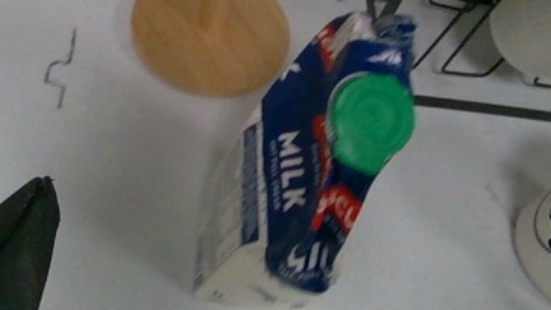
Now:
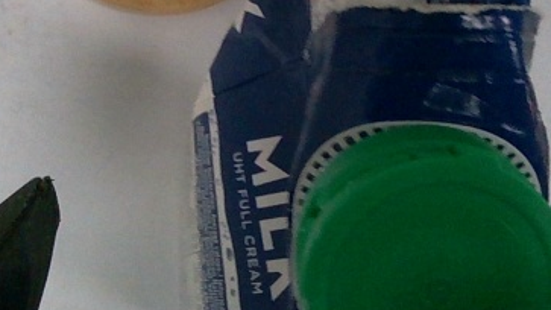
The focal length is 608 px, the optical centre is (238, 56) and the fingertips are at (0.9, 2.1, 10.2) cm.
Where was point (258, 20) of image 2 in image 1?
[296, 73]
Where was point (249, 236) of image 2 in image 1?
[275, 181]
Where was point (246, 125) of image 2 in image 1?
[279, 127]
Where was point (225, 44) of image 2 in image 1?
[273, 88]
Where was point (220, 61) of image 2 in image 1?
[269, 96]
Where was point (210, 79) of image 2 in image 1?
[260, 106]
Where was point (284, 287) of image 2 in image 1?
[292, 204]
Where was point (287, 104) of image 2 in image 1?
[304, 114]
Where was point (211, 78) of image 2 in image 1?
[262, 105]
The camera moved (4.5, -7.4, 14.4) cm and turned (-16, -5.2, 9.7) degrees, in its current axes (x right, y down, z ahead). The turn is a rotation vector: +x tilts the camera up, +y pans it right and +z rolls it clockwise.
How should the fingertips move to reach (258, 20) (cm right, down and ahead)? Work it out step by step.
Same point in image 1: (296, 73)
Lens distortion: small
Corrected for the turn = (296, 73) rotated by (16, 5.2, -9.7) degrees = (343, -116)
Shift in y = -116 - 20 = -136 px
Pixels from centre = -116 - 56 = -172 px
Depth = (focal length * move down - pixels from centre * move ahead) / shift = (608 * (-7.4) - (-172) * 14.4) / (-136) = (-4499.2 - (-2476.8)) / (-136) = -2022.4 / (-136) = 14.9 cm
Right of the camera = (x - centre x) * depth / focal length = (258 - 238) * 14.9 / 608 = 0.5 cm
Down from the camera = (y - centre y) * depth / focal length = (20 - 56) * 14.9 / 608 = -0.9 cm
From the fingertips = (right, down, depth) - fingertips = (0.5, -0.9, 14.9) - (0.9, 2.1, 10.2) = (-0.4, -3.0, 4.7) cm
Between the fingers? no
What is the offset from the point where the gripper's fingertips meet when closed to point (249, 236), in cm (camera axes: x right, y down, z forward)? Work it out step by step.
Same point in image 1: (275, 181)
Lens distortion: small
Corrected for the turn = (275, 181) rotated by (16, 5.2, -9.7) degrees = (336, -2)
Shift in y = -2 - 236 = -238 px
Pixels from centre = -2 - 56 = -58 px
Depth = (focal length * move down - pixels from centre * move ahead) / shift = (608 * (-7.4) - (-58) * 14.4) / (-238) = (-4499.2 - (-835.2)) / (-238) = -3664 / (-238) = 15.4 cm
Right of the camera = (x - centre x) * depth / focal length = (249 - 238) * 15.4 / 608 = 0.3 cm
Down from the camera = (y - centre y) * depth / focal length = (236 - 56) * 15.4 / 608 = 4.6 cm
From the fingertips = (right, down, depth) - fingertips = (0.3, 4.6, 15.4) - (0.9, 2.1, 10.2) = (-0.6, 2.5, 5.2) cm
Between the fingers? no
